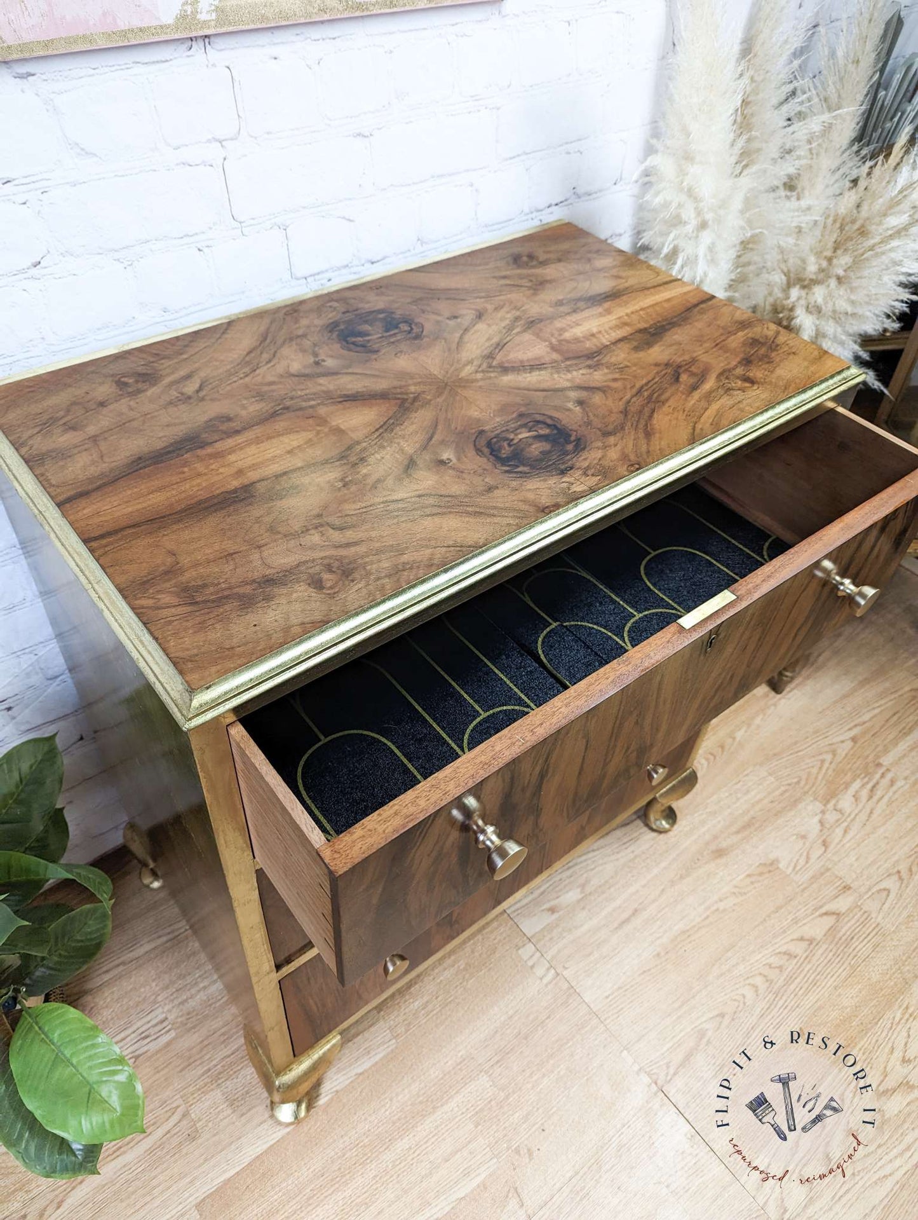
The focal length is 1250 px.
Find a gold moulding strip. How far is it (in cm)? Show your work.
Pixel: (507, 557)
Edges: (190, 718), (863, 376)
Span in pixels = √((863 − 190)² + (718 − 376)²) = 755 px
Real span ≈ 66.5 cm
Depth = focal length × real span ÷ span in pixels = 1250 × 66.5 ÷ 755 = 110.1 cm
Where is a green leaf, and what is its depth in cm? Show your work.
Pixel: (75, 1076)
Edges: (20, 1010), (126, 1135)
Span in pixels = √((126 − 20)² + (1135 − 1010)²) = 164 px
Real span ≈ 15.1 cm
Depth = focal length × real span ÷ span in pixels = 1250 × 15.1 ÷ 164 = 115.1 cm
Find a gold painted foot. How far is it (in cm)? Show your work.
Pixel: (291, 1076)
Edges: (269, 1095), (340, 1037)
Span in pixels = √((340 − 269)² + (1095 − 1037)²) = 92 px
Real span ≈ 10.3 cm
Depth = focal length × real span ÷ span in pixels = 1250 × 10.3 ÷ 92 = 139.9 cm
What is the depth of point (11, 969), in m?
1.29
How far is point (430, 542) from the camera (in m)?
1.11
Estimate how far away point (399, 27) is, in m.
1.33
